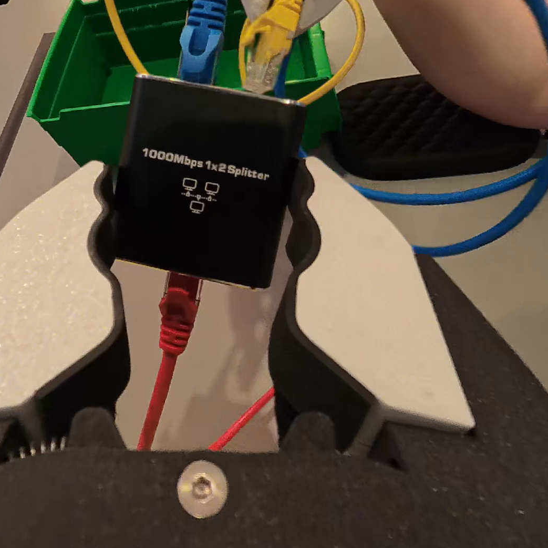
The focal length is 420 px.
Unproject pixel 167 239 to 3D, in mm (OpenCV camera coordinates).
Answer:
(-33, -11, 125)

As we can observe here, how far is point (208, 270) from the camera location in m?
0.130

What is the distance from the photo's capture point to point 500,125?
0.421 metres

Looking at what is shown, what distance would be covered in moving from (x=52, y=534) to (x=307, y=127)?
0.400m

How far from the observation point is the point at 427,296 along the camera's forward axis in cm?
8.9

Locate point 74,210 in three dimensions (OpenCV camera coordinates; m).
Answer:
(-0.048, -0.015, 0.094)

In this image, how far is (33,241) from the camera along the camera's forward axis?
3.34 inches

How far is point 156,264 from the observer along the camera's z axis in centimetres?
12.8

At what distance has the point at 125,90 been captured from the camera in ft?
1.622

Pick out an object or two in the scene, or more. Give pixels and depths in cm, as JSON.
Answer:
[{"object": "yellow plug", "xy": [272, 37], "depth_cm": 13.3}, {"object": "blue plug", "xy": [204, 37], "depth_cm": 11.2}, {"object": "black switch", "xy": [204, 211], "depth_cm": 12.3}, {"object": "green bin", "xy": [86, 80], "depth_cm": 45.3}, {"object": "red plug", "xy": [178, 315], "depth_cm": 14.0}]

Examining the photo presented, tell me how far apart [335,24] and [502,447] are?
58.0 centimetres

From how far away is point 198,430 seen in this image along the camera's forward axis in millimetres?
333

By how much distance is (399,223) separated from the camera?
1.302ft
